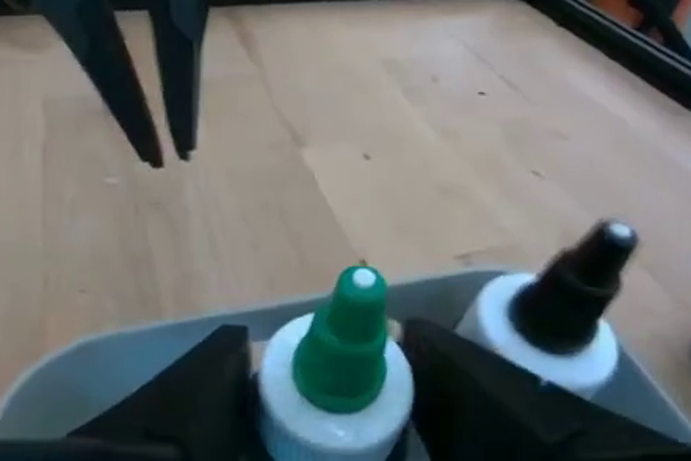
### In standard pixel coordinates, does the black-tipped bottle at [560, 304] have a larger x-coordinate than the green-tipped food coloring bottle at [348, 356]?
yes

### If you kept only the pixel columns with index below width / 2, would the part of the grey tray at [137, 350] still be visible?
yes

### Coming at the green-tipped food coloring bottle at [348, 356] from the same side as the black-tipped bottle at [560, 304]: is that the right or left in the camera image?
right

